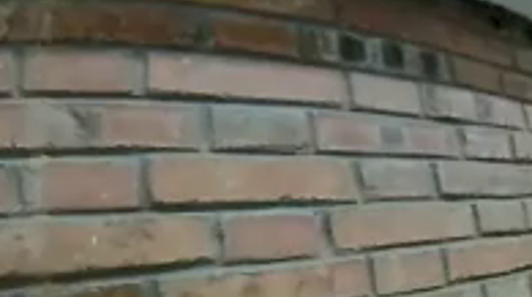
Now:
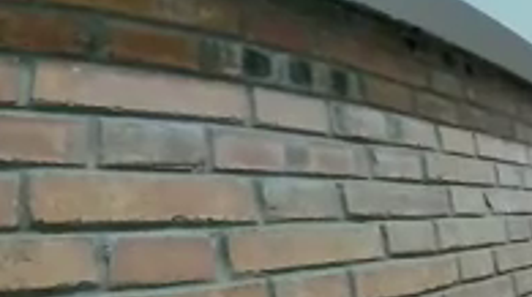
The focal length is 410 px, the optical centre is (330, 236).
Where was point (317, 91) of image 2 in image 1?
[409, 73]
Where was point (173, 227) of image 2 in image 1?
[280, 206]
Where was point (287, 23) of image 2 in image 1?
[378, 8]
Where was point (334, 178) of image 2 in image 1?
[427, 158]
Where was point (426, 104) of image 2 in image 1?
[513, 84]
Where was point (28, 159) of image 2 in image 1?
[146, 144]
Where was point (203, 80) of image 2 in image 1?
[303, 66]
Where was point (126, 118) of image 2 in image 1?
[235, 104]
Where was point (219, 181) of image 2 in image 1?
[322, 162]
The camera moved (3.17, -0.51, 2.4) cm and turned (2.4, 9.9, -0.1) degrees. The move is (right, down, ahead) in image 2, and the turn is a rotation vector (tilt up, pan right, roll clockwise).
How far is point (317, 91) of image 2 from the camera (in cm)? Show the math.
In image 1: (409, 73)
Lens distortion: too large to triangulate
Depth by eye ≈ 54.7 cm
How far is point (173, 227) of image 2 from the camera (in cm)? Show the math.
In image 1: (280, 206)
Lens distortion: too large to triangulate
Depth by eye ≈ 40.4 cm
